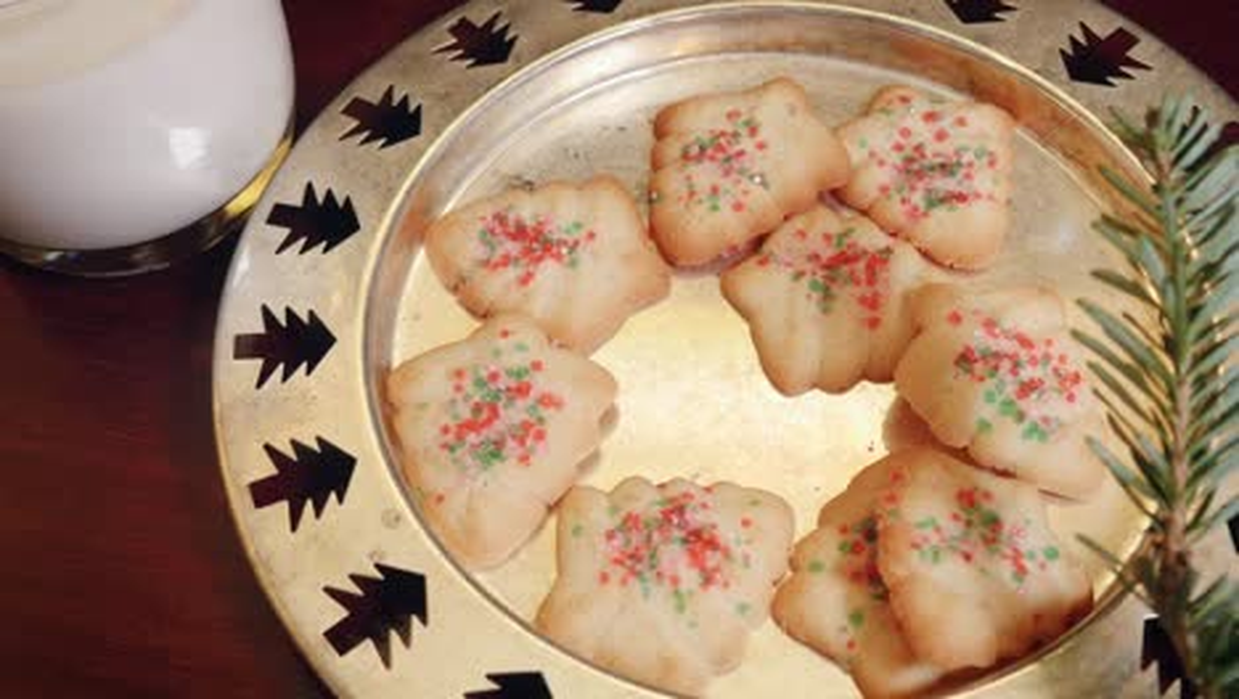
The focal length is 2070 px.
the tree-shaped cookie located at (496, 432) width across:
0.04 m
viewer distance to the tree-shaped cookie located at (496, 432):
0.41 m
